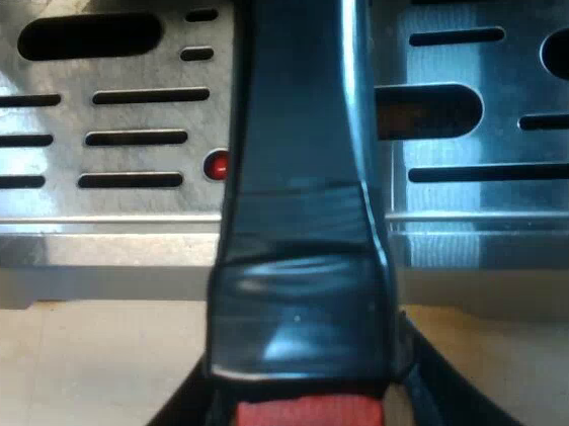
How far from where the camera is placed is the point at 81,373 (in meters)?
0.25

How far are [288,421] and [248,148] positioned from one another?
1.52 inches

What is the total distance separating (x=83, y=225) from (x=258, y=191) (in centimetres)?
13.4

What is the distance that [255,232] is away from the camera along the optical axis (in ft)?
0.29

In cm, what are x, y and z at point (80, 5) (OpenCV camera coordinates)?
(-7.6, -7.8, 23.8)

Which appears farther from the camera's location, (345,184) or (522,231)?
(522,231)

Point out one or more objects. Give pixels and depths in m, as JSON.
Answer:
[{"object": "drip tray", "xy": [120, 75], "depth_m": 0.223}, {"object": "handle", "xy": [298, 176], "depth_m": 0.088}]

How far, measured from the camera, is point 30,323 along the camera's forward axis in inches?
10.28

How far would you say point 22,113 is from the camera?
226 mm

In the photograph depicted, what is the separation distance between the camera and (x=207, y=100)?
21.3 centimetres

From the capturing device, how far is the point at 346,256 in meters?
0.09

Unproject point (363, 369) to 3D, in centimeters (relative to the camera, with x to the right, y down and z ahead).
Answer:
(1.1, 2.1, 8.2)

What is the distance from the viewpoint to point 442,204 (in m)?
0.18

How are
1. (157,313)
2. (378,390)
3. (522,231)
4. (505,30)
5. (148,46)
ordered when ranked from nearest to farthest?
(378,390) → (522,231) → (505,30) → (148,46) → (157,313)

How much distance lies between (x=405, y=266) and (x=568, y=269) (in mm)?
45

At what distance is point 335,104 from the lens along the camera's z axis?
89 mm

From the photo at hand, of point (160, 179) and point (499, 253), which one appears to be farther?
point (160, 179)
